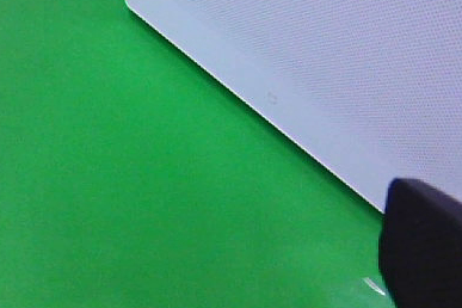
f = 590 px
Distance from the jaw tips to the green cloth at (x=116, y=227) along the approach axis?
~9.7in
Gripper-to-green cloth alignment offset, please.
left by 0.7in; down by 7.0in
